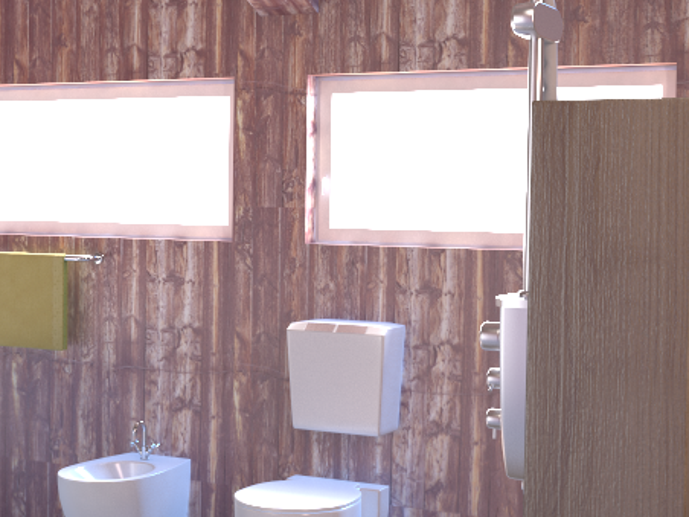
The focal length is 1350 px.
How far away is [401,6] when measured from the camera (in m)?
4.50

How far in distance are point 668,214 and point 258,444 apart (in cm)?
292

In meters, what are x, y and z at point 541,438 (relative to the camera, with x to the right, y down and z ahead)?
(0.31, 0.29, 2.16)

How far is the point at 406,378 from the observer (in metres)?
4.53

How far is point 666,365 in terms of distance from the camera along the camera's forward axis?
81.7 inches

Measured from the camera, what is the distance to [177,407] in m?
4.93

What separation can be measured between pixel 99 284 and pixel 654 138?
331 cm

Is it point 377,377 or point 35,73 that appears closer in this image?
point 377,377

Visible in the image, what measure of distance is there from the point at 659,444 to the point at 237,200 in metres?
2.89

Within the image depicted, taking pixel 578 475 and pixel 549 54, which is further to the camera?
pixel 549 54

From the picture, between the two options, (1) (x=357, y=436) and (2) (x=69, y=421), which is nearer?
(1) (x=357, y=436)

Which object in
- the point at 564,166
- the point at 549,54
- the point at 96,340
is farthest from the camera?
the point at 96,340

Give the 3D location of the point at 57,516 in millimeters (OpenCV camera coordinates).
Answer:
(-1108, 993, 5182)

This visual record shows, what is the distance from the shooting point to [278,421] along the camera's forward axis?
4.75m

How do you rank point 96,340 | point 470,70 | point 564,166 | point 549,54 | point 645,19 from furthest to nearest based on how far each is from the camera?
point 96,340 → point 470,70 → point 645,19 → point 549,54 → point 564,166

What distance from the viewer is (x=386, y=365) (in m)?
4.41

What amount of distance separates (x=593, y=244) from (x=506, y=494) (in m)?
2.41

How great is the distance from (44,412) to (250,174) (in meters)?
1.29

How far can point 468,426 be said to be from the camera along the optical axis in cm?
444

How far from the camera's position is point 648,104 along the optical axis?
6.80 feet

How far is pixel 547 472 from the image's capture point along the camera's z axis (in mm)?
2161

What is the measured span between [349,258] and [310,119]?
1.66ft

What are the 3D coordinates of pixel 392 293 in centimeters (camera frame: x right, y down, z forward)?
(16, 12, 454)
